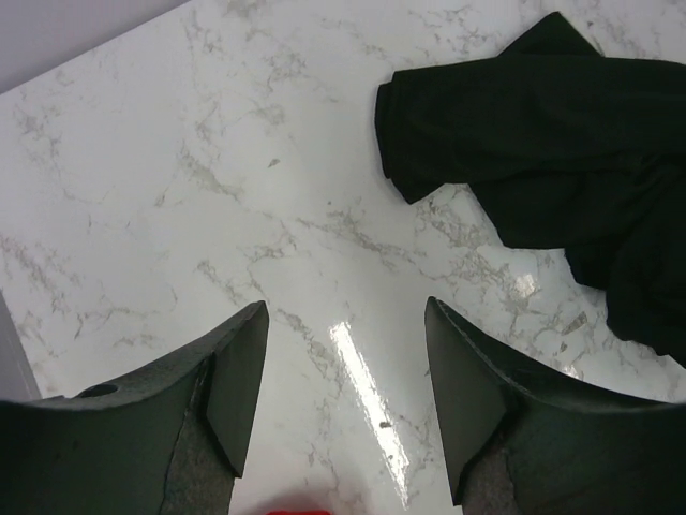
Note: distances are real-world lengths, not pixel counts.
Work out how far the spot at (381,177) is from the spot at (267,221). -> Around 108mm.
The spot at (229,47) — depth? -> Around 380mm.
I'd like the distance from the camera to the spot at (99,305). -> Around 388mm.
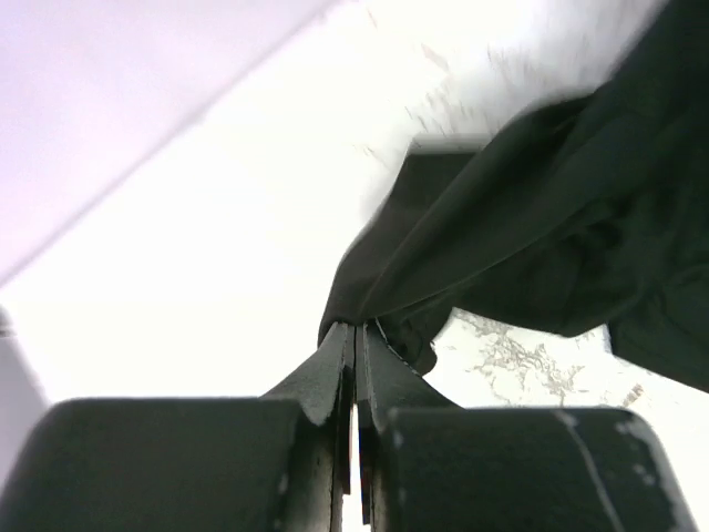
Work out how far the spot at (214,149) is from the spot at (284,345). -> Around 198mm.
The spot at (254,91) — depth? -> Around 405mm.
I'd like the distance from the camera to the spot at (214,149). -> Around 414mm.
